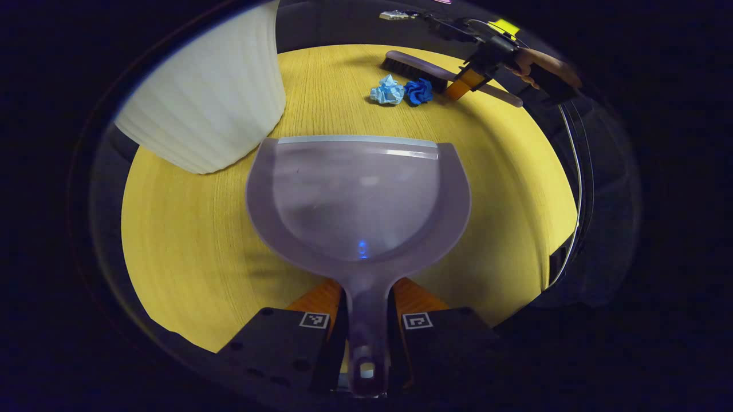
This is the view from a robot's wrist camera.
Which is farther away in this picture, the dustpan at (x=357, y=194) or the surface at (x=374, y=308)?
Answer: dustpan at (x=357, y=194)
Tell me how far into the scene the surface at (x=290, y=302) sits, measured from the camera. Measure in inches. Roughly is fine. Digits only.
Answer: 5
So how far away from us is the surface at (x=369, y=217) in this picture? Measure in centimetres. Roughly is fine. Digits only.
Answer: 16
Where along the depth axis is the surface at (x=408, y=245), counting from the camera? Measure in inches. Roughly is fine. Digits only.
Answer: 6
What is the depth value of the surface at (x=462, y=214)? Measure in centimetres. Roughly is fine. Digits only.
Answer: 14
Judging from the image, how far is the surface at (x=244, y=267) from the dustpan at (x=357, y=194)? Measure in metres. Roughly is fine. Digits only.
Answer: 0.14
